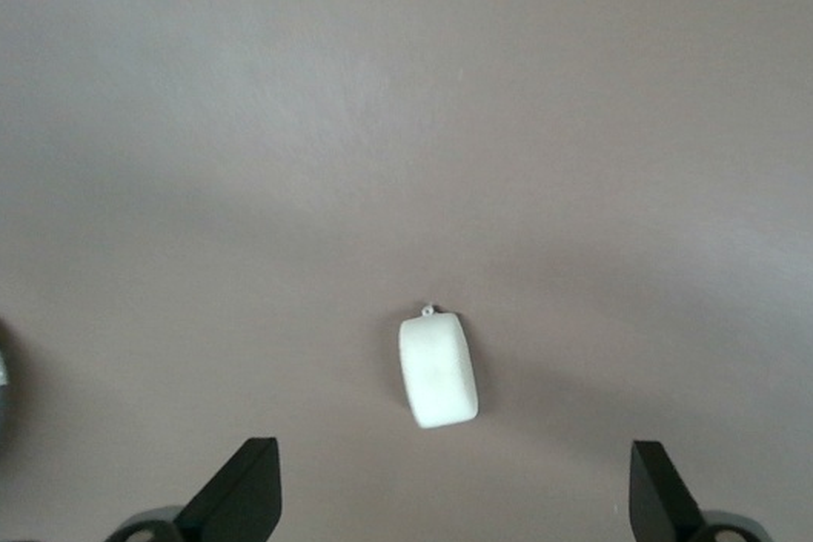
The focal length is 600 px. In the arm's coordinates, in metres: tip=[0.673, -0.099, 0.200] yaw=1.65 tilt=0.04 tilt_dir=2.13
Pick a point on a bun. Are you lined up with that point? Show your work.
Bun: pixel (438, 367)
Going straight down, the gripper lands at: (464, 337)
Error right in the image ≈ -0.014 m
Error up in the image ≈ -0.015 m
Image right, in the arm's axes = (cos(yaw), sin(yaw)) = (cos(1.65), sin(1.65)) = (-0.079, 0.997)
Image up, in the arm's axes = (-sin(yaw), cos(yaw)) = (-0.997, -0.079)
Move = error right × image right + error up × image up = -0.014 × (-0.079, 0.997) + (-0.015) × (-0.997, -0.079) = (0.016, -0.013) m
Target = tip + move = (0.673, -0.099) + (0.016, -0.013) = (0.689, -0.112) m
Length of the move = √(0.016² + (-0.013)²) = 0.021 m
Lined up (within 0.02 m)? 0.021 ≥ 0.02, so no
